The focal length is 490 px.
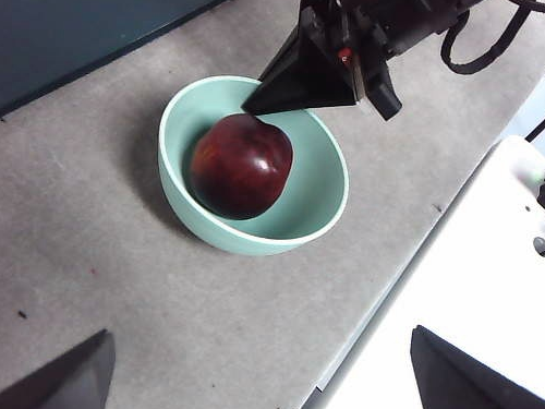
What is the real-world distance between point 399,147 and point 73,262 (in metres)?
0.28

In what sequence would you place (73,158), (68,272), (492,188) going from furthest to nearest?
1. (492,188)
2. (73,158)
3. (68,272)

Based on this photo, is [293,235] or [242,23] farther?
[242,23]

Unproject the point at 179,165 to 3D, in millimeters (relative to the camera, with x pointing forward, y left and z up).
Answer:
(322, 61, 26)

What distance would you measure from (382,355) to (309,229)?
108 millimetres

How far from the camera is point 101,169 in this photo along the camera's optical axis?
316 millimetres

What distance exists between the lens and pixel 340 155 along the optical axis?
1.050 feet

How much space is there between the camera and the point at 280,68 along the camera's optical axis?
1.035ft

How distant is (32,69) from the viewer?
1.048ft

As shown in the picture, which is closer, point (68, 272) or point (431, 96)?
point (68, 272)

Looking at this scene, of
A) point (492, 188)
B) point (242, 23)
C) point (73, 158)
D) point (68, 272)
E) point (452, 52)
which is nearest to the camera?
point (68, 272)

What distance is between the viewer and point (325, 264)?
1.159 ft

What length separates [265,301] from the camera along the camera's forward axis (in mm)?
323

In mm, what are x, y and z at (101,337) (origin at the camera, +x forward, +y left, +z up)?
(114, 40, -31)

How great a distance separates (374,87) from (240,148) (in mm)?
88

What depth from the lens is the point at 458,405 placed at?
0.314 feet

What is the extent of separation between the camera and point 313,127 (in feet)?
1.08

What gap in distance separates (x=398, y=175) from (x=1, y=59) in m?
0.30

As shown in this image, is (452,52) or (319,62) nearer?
(319,62)

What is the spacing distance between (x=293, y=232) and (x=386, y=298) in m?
0.10

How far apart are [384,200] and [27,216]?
259 mm

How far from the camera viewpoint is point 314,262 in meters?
0.35

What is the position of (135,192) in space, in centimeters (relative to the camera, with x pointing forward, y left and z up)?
(31.8, 8.8, 0.8)
